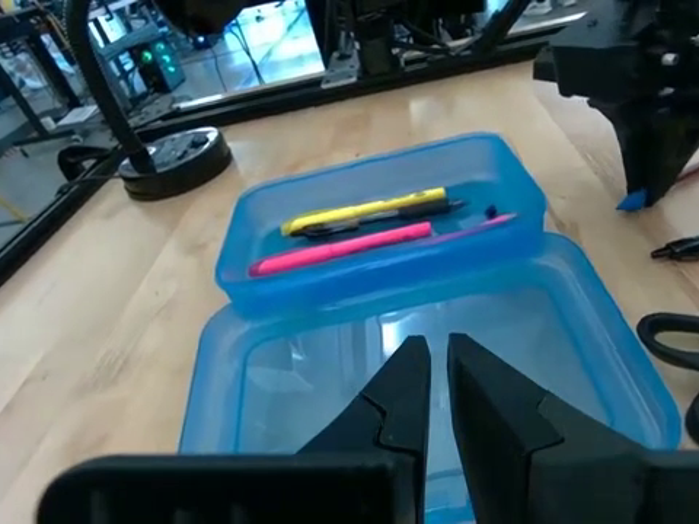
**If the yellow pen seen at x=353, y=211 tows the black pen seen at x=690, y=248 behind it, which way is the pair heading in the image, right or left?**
left

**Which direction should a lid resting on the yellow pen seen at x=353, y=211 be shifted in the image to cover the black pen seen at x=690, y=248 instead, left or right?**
right

